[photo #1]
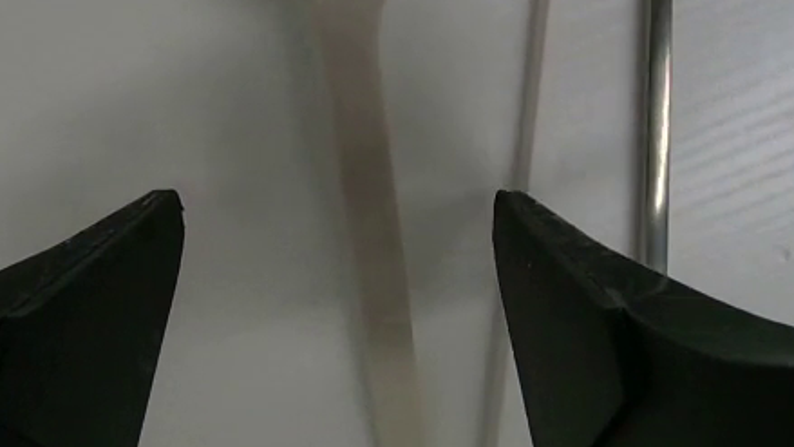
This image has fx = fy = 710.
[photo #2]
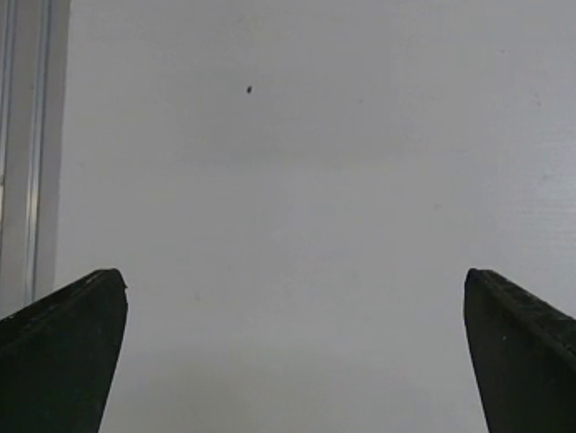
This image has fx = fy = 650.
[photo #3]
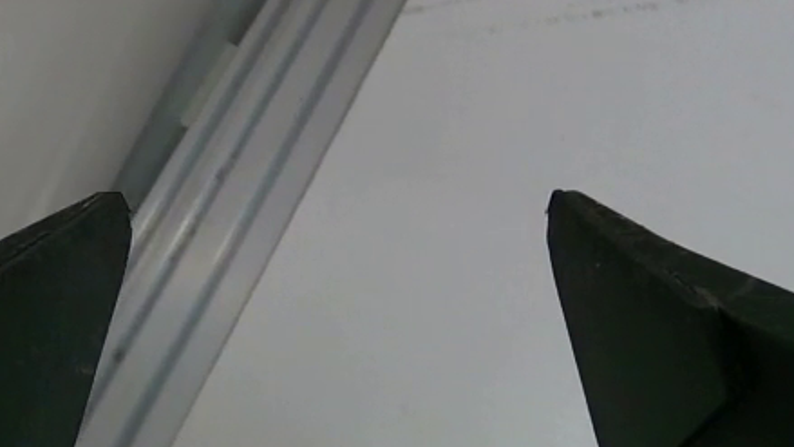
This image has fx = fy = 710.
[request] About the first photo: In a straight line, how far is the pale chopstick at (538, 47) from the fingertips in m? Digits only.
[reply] 0.054
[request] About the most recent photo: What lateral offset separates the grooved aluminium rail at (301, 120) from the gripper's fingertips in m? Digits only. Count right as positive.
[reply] -0.031
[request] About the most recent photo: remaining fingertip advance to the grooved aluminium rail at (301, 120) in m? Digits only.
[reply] 0.212
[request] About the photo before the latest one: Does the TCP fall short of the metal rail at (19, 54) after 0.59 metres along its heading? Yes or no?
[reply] no
